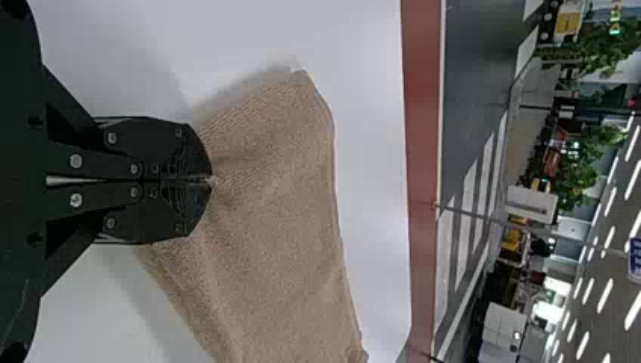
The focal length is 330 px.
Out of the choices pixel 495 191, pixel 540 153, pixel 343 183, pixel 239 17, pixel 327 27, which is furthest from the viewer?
pixel 540 153

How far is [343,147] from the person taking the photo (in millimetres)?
351

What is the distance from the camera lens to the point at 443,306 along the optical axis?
482.2cm

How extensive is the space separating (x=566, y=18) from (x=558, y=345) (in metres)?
8.441

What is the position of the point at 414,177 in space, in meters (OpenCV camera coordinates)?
(0.804, -0.021, 2.793)

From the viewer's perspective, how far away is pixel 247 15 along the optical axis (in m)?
0.226

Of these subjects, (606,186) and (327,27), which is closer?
(327,27)

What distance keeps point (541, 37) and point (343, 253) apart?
8.940m

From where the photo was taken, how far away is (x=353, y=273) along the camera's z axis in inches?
16.79

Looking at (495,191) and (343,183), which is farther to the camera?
(495,191)

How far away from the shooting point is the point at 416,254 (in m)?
3.283

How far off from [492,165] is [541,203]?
1.871m

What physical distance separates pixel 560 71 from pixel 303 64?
1025.8 cm

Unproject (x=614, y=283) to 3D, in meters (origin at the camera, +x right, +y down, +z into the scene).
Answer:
(6.630, 2.336, 7.320)

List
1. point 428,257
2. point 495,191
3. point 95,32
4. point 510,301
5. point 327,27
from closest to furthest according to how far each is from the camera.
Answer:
1. point 95,32
2. point 327,27
3. point 428,257
4. point 495,191
5. point 510,301

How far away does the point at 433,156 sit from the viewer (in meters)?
3.071

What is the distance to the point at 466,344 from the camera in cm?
744.5

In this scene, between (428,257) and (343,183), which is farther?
(428,257)

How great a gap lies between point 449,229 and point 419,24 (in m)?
2.718

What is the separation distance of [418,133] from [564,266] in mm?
10211

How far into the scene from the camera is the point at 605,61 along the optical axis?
6.777 metres

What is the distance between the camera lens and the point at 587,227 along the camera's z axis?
429.82 inches

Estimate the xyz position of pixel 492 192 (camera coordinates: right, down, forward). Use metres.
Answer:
(3.217, 0.239, 6.117)
